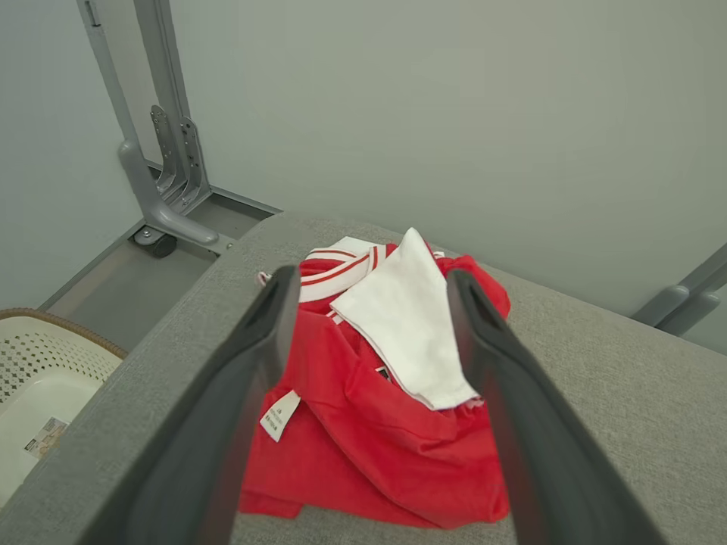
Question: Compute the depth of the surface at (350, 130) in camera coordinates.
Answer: around 525 millimeters

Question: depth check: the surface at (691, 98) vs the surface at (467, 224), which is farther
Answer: the surface at (467, 224)

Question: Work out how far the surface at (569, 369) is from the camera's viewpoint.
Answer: around 313 millimeters

